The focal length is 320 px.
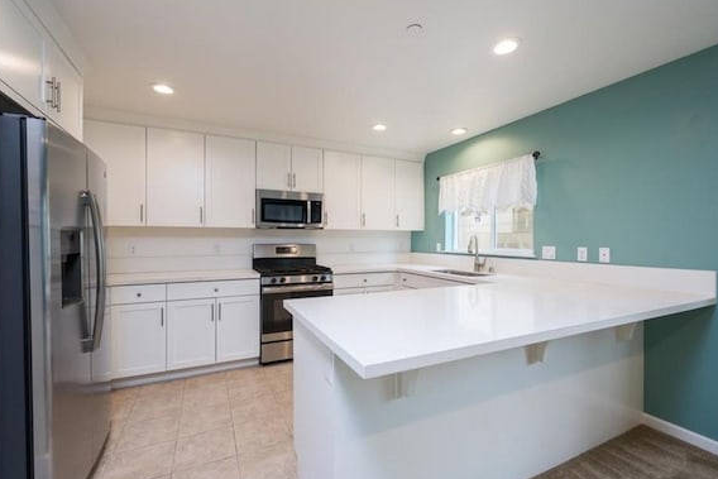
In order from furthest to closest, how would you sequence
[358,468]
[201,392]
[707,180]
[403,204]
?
1. [403,204]
2. [201,392]
3. [707,180]
4. [358,468]

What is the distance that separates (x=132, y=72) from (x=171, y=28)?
71cm

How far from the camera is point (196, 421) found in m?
2.16

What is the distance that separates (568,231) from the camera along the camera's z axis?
2.61 m

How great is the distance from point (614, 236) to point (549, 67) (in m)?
1.27

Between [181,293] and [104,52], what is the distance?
182 centimetres

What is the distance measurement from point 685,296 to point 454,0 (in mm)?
2110

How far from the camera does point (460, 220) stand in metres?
3.92

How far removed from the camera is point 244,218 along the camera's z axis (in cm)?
330

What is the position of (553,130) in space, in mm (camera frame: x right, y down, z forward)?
(1639, -922, 2700)

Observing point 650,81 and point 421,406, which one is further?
point 650,81

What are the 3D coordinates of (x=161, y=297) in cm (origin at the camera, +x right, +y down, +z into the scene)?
(-168, 49, 269)

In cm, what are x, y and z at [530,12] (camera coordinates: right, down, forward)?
(84, -111, 155)

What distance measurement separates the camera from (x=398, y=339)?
1101mm

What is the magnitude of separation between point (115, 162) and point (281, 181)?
1.47 meters

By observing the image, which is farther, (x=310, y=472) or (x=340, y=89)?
(x=340, y=89)

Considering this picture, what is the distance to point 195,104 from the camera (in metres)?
2.65

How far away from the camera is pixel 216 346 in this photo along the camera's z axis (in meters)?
2.90

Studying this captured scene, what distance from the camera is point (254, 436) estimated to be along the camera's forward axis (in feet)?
6.56

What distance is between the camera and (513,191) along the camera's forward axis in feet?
9.63

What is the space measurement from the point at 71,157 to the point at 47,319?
2.27 feet

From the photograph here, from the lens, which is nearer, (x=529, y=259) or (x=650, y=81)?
(x=650, y=81)

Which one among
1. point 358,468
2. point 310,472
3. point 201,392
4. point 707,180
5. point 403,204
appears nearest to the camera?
point 358,468
